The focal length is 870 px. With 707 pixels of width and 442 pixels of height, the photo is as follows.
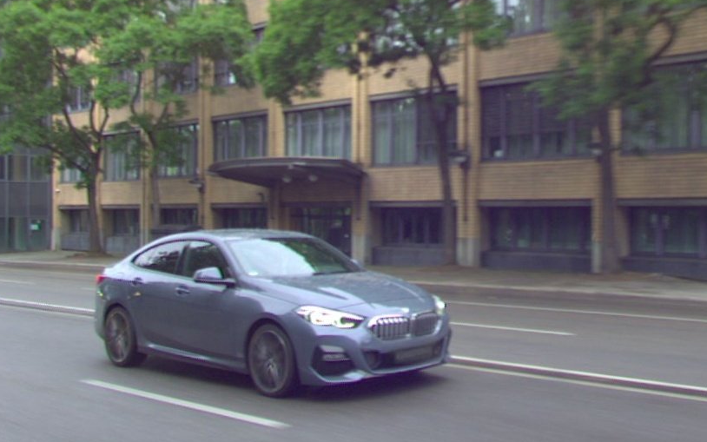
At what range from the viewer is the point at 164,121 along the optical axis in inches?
1531

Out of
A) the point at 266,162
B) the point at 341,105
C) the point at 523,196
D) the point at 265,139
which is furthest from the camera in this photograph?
the point at 265,139

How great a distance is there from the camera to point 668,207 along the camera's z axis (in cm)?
2576

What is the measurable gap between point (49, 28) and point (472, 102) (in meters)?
17.8

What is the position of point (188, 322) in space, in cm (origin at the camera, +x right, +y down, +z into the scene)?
(-154, 95, 853)

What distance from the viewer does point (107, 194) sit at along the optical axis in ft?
173

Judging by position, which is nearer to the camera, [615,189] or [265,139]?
[615,189]

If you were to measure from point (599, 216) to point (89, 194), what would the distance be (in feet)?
115

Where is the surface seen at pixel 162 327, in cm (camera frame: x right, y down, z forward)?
(-186, 102, 882)

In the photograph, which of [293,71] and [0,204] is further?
[0,204]

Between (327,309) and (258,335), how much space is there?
0.73 m

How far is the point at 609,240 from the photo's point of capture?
26785 mm

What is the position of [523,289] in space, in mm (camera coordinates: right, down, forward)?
(4002, 1573, 20078)

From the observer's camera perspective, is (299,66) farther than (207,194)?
No

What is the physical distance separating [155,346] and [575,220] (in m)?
22.7

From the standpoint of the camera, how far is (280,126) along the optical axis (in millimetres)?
40044

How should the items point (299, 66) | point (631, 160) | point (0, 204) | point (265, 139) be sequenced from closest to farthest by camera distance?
1. point (299, 66)
2. point (631, 160)
3. point (265, 139)
4. point (0, 204)

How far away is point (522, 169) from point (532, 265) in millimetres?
3259

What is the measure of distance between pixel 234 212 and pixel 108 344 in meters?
34.7

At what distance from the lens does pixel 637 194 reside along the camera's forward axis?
26.3 meters

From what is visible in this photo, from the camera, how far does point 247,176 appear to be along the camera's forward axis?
38037 millimetres

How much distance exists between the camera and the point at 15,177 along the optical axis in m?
59.4

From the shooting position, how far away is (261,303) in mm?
8208
